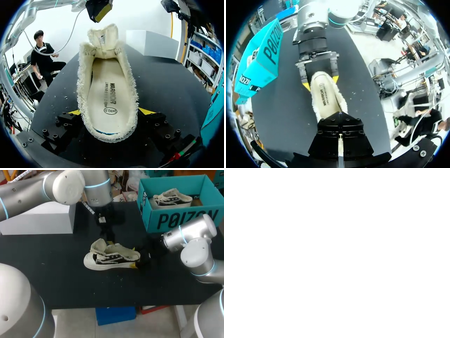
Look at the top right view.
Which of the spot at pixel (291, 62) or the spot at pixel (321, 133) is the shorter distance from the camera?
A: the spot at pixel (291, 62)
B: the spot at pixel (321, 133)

B: the spot at pixel (321, 133)

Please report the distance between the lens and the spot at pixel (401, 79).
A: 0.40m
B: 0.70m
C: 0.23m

B: 0.70m

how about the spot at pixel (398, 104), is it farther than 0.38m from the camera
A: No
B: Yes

B: Yes

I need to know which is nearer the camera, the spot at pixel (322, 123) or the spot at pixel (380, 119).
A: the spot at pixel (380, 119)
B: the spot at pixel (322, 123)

B: the spot at pixel (322, 123)

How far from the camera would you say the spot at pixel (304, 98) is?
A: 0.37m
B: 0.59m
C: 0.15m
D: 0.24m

D: 0.24m

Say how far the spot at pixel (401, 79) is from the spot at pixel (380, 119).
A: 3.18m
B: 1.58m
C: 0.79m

C: 0.79m

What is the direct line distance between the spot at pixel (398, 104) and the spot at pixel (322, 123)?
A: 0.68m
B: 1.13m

B: 1.13m

